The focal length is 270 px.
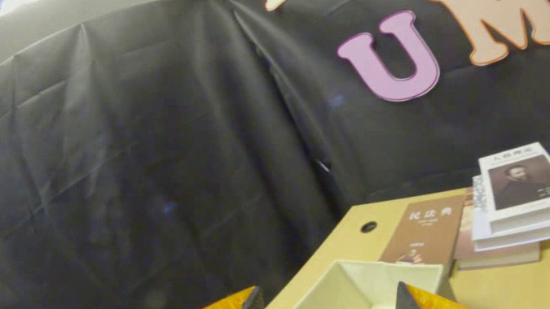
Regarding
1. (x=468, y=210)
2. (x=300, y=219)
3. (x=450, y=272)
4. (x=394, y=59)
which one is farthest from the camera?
(x=300, y=219)

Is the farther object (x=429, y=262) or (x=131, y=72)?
(x=131, y=72)

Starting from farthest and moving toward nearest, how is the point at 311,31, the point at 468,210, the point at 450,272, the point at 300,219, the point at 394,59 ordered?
the point at 300,219, the point at 311,31, the point at 394,59, the point at 468,210, the point at 450,272

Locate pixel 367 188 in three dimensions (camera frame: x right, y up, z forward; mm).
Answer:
(388, -162, 1078)

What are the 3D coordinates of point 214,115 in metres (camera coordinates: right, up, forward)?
(-0.229, 0.168, 0.981)

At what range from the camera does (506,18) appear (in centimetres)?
41.5

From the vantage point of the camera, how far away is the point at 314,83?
1010mm

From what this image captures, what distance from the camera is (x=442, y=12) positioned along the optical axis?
1.807 ft

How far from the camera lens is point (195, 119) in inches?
37.11

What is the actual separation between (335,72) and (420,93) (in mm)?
321

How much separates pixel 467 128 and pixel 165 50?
115.0cm

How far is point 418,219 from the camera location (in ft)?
1.868

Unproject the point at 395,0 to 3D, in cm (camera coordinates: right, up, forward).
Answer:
(32.4, 56.2, 62.9)

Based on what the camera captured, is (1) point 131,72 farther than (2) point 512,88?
Yes

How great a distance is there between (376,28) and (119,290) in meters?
1.244

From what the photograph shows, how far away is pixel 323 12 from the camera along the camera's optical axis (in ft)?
2.701

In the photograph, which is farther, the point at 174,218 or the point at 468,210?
the point at 174,218

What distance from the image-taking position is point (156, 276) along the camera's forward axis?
27.93 inches

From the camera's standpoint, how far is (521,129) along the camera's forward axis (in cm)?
54.0

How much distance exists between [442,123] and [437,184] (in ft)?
0.884

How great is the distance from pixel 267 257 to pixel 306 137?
1.869 ft

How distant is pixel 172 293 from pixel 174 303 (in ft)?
0.129

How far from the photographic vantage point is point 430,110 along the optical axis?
2.447 ft
